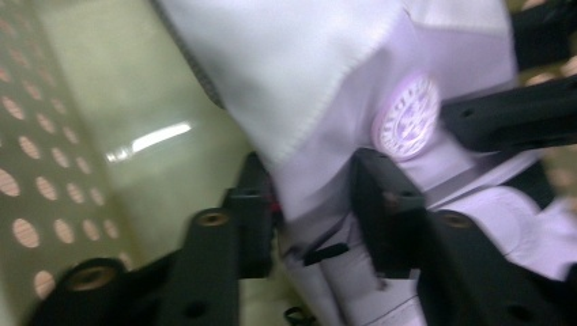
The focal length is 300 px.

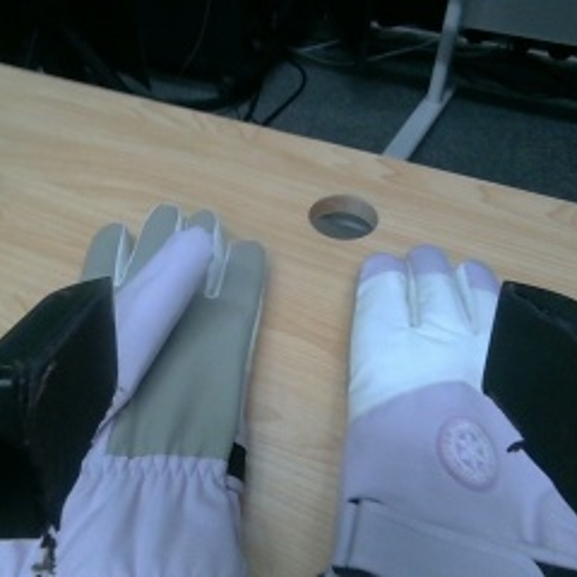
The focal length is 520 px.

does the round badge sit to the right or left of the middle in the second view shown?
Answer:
right
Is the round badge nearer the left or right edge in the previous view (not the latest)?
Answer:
right
